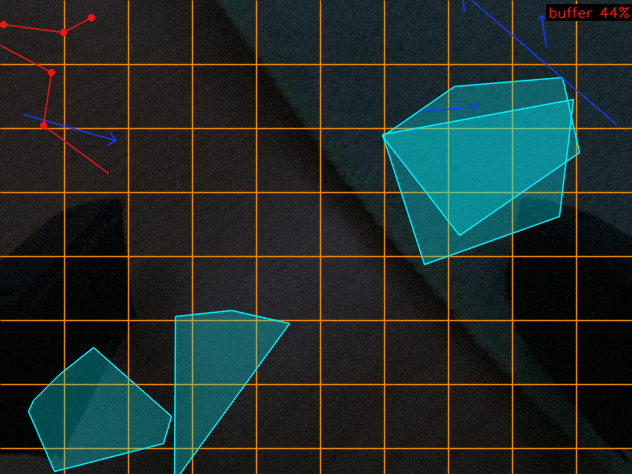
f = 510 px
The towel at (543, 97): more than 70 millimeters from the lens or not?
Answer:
yes
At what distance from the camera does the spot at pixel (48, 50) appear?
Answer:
129 millimeters
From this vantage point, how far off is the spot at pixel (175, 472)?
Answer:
94 millimeters
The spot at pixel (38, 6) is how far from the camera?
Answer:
134 millimeters
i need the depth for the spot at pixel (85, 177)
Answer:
115 millimeters
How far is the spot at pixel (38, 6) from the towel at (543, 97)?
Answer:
131 millimeters
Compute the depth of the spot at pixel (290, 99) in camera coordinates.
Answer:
114 millimeters
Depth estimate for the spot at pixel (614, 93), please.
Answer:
116 millimeters
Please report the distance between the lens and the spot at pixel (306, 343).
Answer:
103 millimeters
